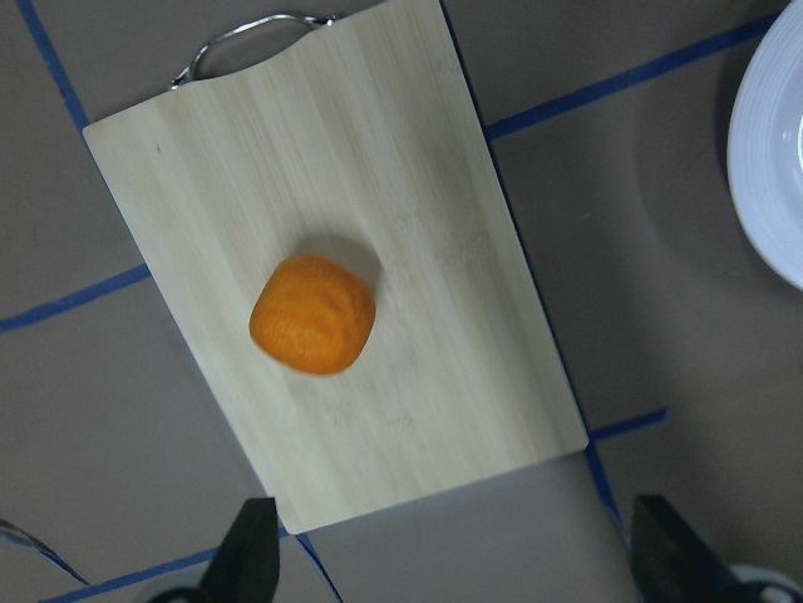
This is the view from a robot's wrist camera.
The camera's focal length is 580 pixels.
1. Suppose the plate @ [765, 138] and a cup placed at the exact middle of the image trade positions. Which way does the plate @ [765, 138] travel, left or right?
Left.
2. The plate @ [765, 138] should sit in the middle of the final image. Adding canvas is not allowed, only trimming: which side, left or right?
Left.
